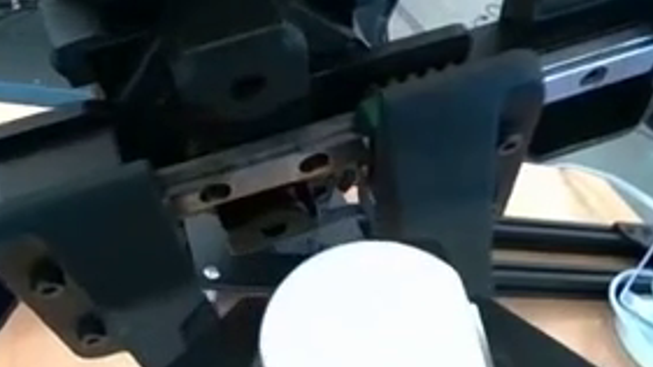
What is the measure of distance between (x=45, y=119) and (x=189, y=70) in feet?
0.090

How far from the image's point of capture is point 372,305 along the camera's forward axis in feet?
0.296

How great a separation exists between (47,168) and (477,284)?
0.249ft

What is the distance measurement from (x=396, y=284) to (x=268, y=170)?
0.058 metres

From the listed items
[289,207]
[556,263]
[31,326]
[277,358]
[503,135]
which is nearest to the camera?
[277,358]

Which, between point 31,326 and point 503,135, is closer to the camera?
point 503,135

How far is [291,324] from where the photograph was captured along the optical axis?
0.290 ft

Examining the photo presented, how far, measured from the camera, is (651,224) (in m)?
0.682

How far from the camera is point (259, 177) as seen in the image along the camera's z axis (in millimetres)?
145

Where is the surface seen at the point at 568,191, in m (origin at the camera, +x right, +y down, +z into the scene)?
(0.228, 0.008, 0.723)

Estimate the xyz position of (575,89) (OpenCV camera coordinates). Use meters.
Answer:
(0.051, -0.019, 0.157)

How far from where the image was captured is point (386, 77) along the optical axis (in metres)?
0.144

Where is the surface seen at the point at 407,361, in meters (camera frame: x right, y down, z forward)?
(0.009, 0.020, 0.086)

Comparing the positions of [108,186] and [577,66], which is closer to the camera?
[108,186]

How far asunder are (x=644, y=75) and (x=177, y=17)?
3.99 inches

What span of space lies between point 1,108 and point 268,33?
497 millimetres

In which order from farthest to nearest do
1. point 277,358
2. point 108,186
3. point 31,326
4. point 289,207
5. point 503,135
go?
point 31,326, point 289,207, point 503,135, point 108,186, point 277,358

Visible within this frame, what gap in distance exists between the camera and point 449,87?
0.126 meters

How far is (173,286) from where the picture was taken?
123 millimetres

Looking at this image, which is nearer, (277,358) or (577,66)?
(277,358)

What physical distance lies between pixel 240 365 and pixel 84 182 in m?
0.048

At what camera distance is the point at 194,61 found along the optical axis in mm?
122

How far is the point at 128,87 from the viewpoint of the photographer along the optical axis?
12.9cm
